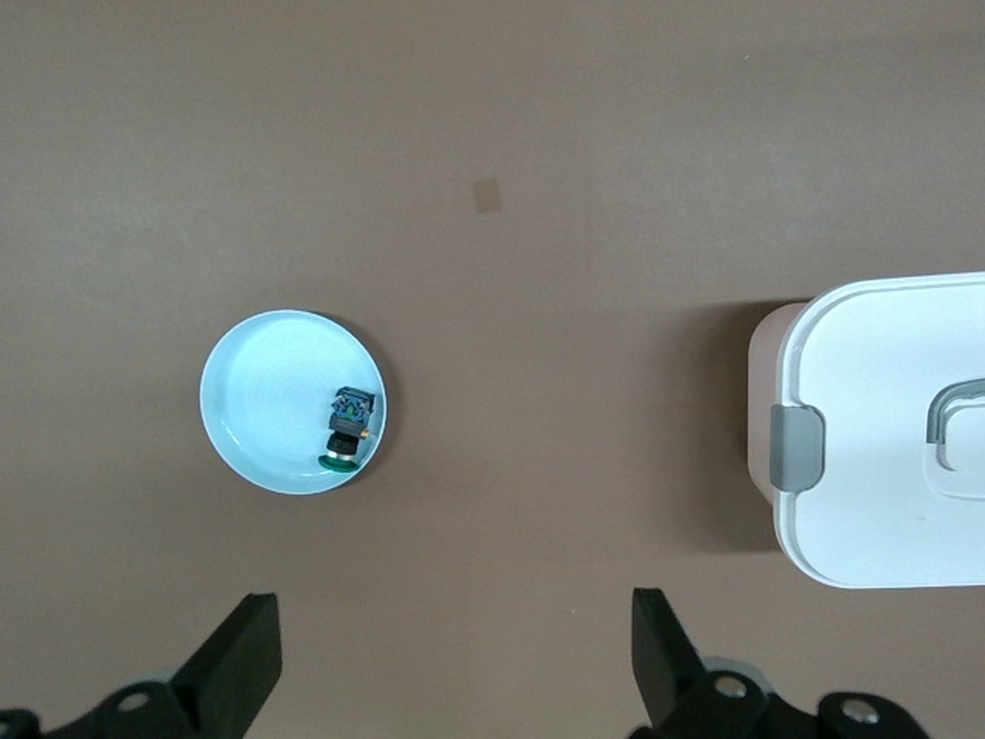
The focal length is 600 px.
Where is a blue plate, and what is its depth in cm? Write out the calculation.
Location: (274, 370)
Edges: (200, 401), (385, 401)
Apparent size = 385 − 200 = 185 px
Real size ≈ 18.5 cm
Distance = focal length × real size ÷ apparent size = 600 × 18.5 ÷ 185 = 60.0 cm
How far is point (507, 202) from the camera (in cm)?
56.2
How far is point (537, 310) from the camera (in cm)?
57.9
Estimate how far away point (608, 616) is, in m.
0.632
